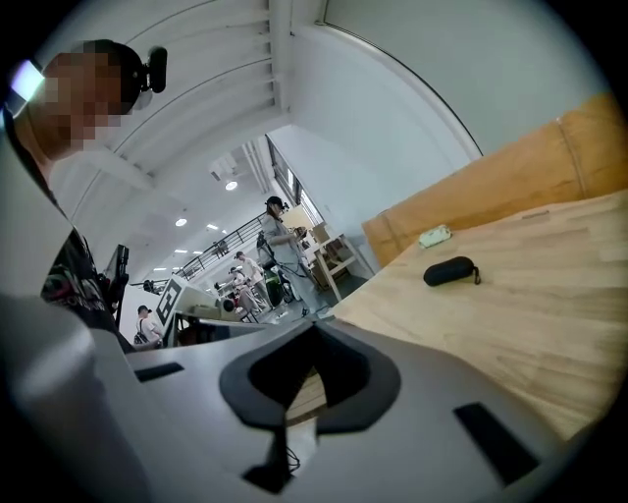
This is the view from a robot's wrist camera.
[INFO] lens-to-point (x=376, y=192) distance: 3.8 feet
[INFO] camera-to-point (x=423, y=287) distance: 1.4 feet
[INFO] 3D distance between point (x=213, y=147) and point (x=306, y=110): 3.8 feet
